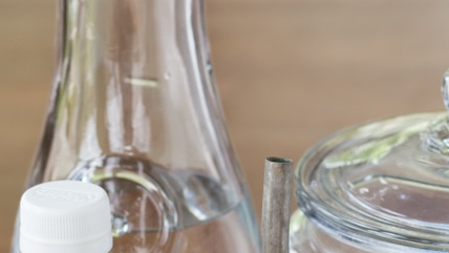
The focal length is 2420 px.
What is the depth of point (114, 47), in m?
0.85
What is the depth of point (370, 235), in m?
0.80
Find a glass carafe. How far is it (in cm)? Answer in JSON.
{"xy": [148, 75], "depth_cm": 85.6}
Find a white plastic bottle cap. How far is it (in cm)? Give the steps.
Location: (65, 222)
Endpoints: (19, 224), (110, 220)
Apparent size = √((110 − 19)² + (224 − 220)²) = 91 px
Physical size ≈ 2.9 cm
Distance = focal length × physical size / apparent size = 2420 × 2.9 / 91 = 77.1 cm
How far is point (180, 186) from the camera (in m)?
0.87
